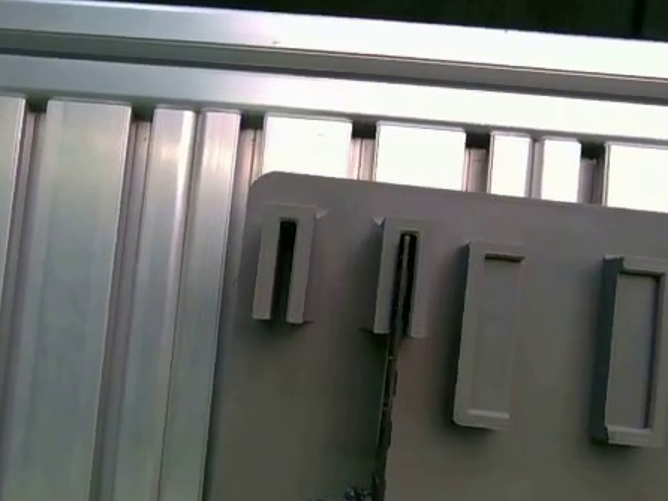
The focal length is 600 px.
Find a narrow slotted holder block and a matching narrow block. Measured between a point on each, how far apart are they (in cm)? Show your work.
Narrow slotted holder block: at (638, 297), depth ≈ 18.4 cm
Matching narrow block: at (492, 293), depth ≈ 18.8 cm
Offset in the image plane ≈ 4.5 cm
Depth offset = 18.8 - 18.4 = 0.4 cm
Distance = √(offset in the image plane² + depth offset²) = √(4.5² + 0.4²) = 4.5 cm
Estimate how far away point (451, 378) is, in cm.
19.5
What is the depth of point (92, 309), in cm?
20.8
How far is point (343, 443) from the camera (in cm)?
19.6
